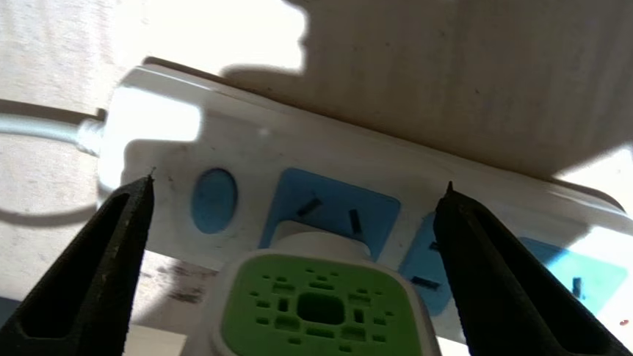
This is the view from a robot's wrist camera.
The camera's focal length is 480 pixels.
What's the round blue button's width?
Approximately 0.014 m.
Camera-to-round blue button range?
Approximately 0.147 m.
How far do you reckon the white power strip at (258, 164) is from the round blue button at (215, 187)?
Approximately 0.016 m.
